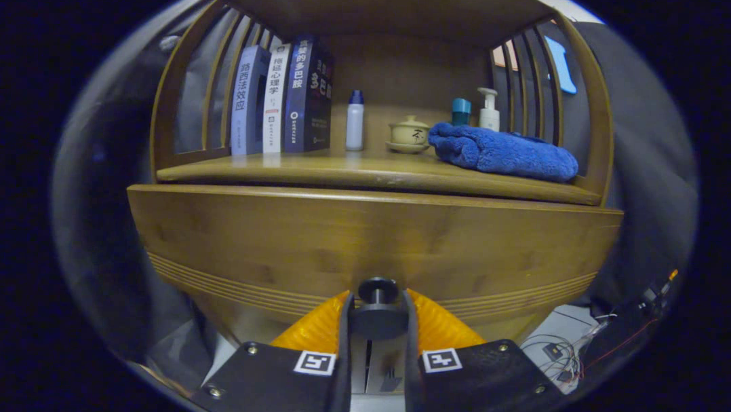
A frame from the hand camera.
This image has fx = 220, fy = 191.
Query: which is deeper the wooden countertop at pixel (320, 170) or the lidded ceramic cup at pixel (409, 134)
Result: The lidded ceramic cup
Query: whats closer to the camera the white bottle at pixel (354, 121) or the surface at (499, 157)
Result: The surface at (499, 157)
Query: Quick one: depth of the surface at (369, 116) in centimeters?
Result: 46.0 centimeters
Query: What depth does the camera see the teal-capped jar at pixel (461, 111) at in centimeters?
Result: 36.8 centimeters
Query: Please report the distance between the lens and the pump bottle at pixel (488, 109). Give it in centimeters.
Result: 36.6 centimeters
